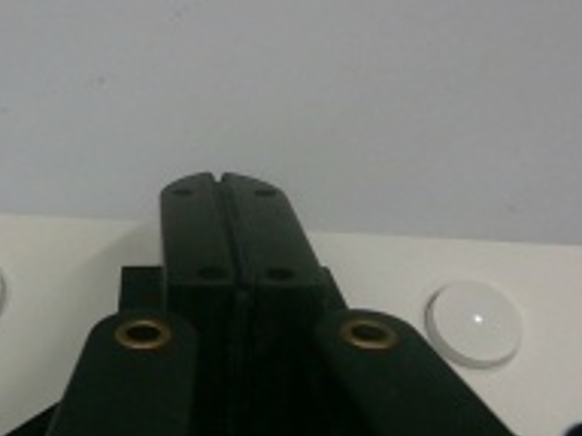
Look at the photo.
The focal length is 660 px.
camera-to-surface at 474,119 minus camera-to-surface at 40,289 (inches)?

3.1 inches.

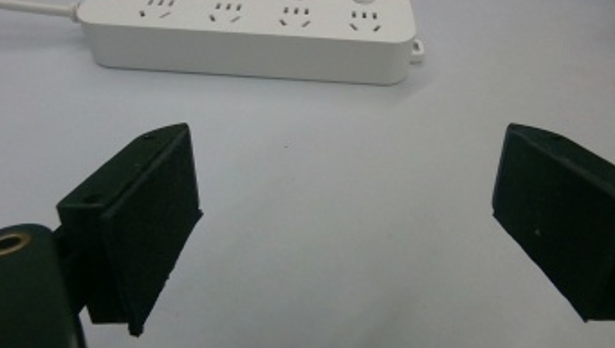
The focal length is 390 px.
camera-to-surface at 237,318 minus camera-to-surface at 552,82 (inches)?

-3.9 inches.

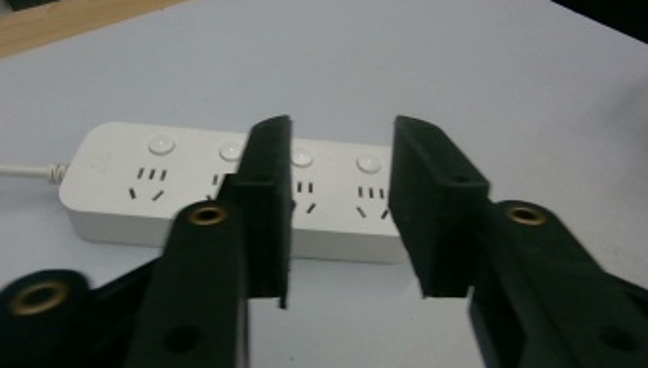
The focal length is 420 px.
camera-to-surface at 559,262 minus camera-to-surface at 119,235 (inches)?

-6.5 inches.

